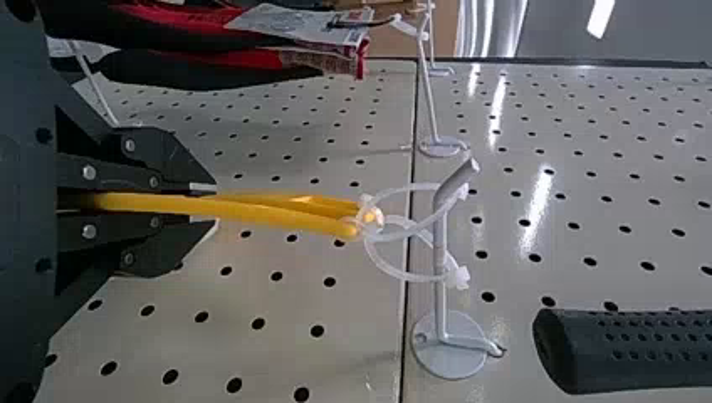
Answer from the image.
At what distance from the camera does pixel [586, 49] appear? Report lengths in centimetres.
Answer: 76.2 cm
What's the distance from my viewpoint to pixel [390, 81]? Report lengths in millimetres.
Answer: 414 mm
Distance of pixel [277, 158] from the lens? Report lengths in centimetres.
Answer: 28.9 cm
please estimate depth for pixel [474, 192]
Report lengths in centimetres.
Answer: 25.1 cm
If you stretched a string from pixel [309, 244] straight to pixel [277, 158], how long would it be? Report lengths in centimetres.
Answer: 10.1 cm
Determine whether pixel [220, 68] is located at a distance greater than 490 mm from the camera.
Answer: nope
